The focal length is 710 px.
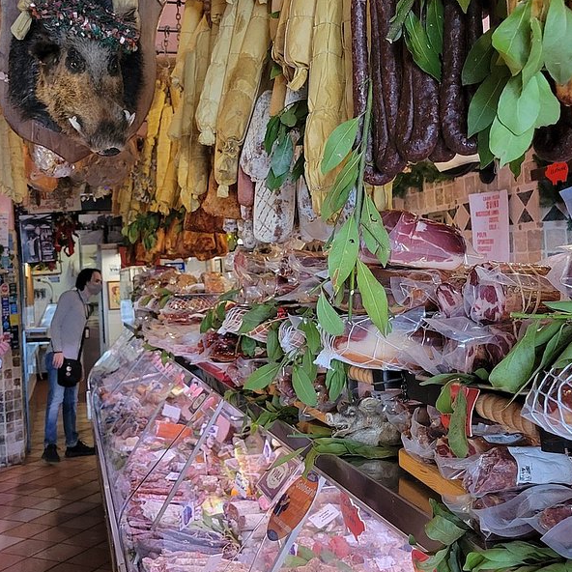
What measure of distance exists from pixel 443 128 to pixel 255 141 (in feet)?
2.97

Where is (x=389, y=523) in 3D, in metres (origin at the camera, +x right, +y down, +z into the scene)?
(0.19, 0.43, 1.30)

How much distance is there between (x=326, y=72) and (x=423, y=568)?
1006mm

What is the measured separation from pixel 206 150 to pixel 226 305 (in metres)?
0.58

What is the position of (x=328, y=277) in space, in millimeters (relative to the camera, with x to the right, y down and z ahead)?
(96, -19, 1646)

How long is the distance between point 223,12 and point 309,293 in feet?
3.96

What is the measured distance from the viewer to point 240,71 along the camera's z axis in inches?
80.6

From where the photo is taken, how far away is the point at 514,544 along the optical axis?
1.02m

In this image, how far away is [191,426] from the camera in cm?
365

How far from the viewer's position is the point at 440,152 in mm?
1226

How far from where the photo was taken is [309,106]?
61.6 inches

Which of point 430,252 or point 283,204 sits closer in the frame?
point 430,252

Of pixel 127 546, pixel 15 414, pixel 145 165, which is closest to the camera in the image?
pixel 127 546

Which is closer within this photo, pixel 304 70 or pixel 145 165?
pixel 304 70

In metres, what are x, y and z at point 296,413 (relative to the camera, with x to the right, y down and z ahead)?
(0.03, 0.36, 2.03)

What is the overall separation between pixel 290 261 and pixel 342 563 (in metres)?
0.85

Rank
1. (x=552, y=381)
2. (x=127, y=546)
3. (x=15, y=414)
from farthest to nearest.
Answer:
(x=15, y=414)
(x=127, y=546)
(x=552, y=381)

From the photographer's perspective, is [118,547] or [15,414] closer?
[118,547]

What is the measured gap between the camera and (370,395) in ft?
5.58

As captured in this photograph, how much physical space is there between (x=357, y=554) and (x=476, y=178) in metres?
4.12

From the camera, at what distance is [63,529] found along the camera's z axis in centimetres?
564

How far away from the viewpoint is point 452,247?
1.57 meters

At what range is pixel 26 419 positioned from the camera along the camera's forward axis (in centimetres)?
831
